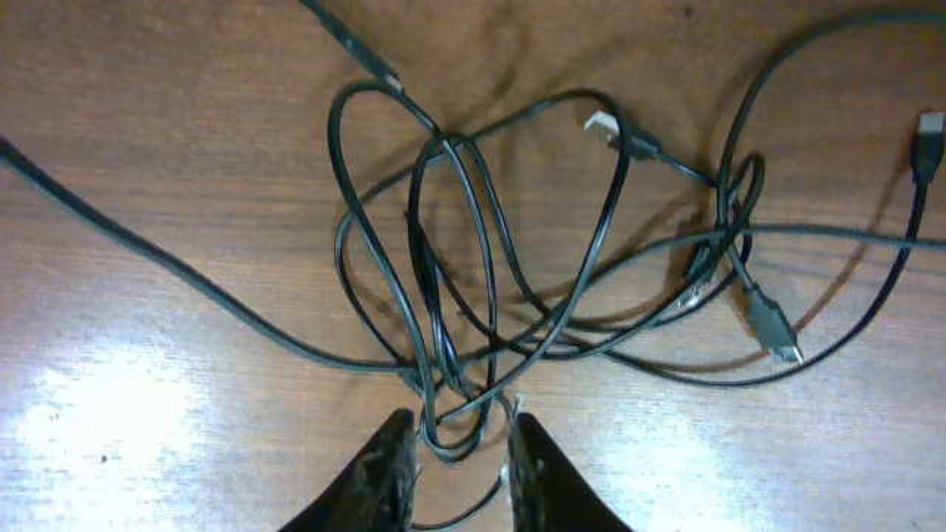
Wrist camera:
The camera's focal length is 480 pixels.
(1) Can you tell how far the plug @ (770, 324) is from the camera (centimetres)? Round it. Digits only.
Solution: 23
